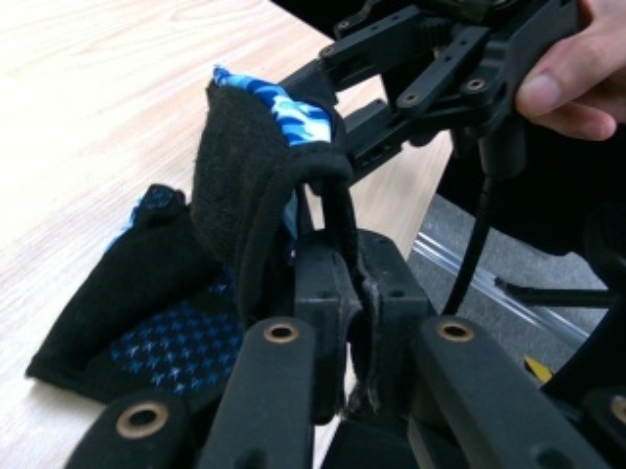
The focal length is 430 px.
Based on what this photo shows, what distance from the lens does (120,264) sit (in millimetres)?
184

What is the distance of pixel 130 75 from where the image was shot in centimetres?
28.2

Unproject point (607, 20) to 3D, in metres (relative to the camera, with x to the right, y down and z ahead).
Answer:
(0.116, -0.085, 0.168)

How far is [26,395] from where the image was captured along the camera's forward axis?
5.95 inches

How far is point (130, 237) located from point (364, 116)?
0.396 ft

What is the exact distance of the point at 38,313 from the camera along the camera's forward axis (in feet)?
0.556

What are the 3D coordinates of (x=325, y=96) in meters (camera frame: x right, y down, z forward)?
(0.006, -0.066, 0.204)

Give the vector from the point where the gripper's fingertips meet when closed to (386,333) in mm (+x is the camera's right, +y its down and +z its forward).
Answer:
(5, 10, -39)

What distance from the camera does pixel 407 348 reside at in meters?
0.074

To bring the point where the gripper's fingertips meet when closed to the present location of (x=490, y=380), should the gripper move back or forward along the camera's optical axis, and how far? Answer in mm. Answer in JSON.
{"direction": "back", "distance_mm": 56}

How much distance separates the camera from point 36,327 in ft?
0.545

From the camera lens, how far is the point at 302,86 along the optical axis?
7.63 inches

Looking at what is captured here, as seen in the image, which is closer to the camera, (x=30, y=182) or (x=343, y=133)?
(x=343, y=133)

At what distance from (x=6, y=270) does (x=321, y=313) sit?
16.5 cm

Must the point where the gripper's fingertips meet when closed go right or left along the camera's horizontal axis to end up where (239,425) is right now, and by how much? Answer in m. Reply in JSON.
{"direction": "left", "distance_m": 0.017}

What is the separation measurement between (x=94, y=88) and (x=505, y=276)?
4.032 ft

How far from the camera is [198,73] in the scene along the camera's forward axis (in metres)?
0.312

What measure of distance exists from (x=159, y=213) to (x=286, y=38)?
0.870 feet

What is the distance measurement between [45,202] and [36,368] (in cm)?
8.5

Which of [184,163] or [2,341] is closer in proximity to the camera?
[2,341]

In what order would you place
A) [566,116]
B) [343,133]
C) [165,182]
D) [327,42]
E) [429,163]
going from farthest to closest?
[327,42], [429,163], [165,182], [566,116], [343,133]

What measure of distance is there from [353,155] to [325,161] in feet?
0.240

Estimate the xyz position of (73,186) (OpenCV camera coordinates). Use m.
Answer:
(-0.121, -0.024, 0.212)

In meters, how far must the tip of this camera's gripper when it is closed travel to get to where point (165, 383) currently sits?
0.099

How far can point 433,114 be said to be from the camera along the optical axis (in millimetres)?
154

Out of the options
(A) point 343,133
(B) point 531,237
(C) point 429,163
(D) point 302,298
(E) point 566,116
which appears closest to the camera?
(D) point 302,298

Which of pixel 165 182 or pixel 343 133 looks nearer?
pixel 343 133
